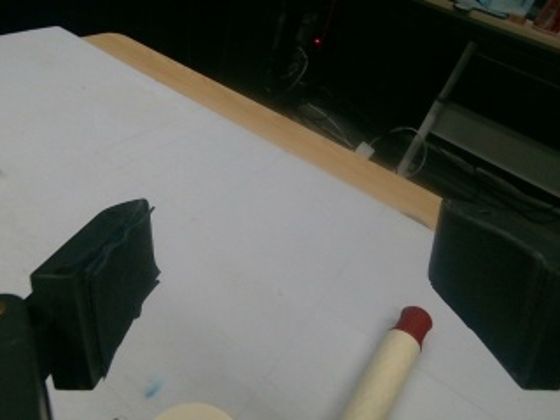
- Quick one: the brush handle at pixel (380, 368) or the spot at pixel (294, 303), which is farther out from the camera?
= spot at pixel (294, 303)
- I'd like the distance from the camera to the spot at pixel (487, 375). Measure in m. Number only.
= 0.267
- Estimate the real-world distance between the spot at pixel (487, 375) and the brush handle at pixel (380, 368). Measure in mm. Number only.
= 92
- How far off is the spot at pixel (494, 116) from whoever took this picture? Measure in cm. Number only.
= 147.2
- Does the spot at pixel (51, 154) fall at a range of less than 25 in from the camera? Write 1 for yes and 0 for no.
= 1
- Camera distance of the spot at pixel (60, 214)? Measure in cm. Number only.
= 28.0
